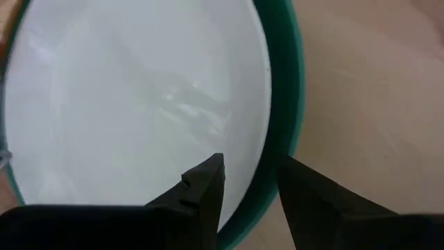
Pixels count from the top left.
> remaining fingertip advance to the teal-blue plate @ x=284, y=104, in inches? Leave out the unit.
1.0
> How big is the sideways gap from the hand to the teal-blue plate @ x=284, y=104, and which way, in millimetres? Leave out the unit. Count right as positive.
23
